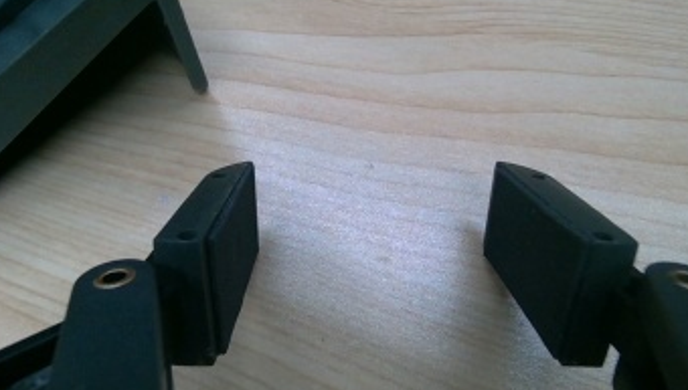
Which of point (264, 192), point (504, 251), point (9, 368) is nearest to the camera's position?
point (9, 368)

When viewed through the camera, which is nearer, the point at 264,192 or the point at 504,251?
the point at 504,251

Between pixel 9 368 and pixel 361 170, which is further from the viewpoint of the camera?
pixel 361 170

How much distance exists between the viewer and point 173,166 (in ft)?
0.385

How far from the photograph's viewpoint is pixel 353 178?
0.115 m

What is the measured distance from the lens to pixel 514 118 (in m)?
0.125

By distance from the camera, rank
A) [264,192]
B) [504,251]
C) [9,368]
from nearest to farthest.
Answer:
1. [9,368]
2. [504,251]
3. [264,192]

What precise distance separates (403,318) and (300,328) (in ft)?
0.075

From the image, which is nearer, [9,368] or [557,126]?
[9,368]

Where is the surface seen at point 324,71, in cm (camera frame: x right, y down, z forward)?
(-0.6, -3.8, 13.3)

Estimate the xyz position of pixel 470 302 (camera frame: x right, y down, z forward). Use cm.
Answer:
(2.9, 2.4, 10.1)

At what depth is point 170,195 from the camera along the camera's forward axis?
0.113 meters

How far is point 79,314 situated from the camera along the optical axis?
2.17 inches

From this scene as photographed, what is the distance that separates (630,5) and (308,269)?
5.53 inches

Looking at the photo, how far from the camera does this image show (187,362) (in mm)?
69

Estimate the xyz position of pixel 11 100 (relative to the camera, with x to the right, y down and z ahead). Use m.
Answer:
(-0.076, -0.022, 0.097)

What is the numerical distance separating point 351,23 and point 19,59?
0.093 metres

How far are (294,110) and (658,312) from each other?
0.096m

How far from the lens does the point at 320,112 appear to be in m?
0.126

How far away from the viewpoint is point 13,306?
0.328ft

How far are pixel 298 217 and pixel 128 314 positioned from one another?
58 mm

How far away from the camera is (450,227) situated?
0.358 feet
